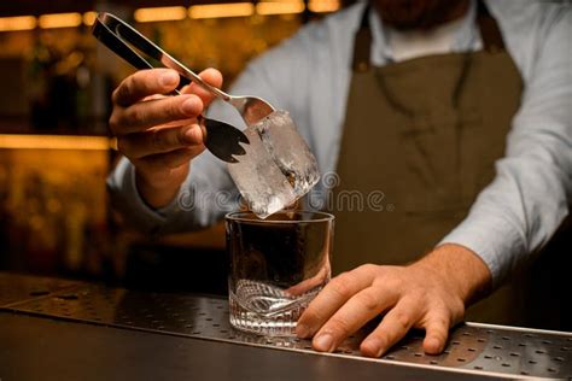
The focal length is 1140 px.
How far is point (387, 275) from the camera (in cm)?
88.9
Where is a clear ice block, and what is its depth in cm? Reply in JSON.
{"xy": [274, 165], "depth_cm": 87.2}
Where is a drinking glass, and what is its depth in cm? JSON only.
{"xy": [276, 268], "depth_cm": 84.6}
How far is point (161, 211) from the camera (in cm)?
121.1
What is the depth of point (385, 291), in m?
0.869
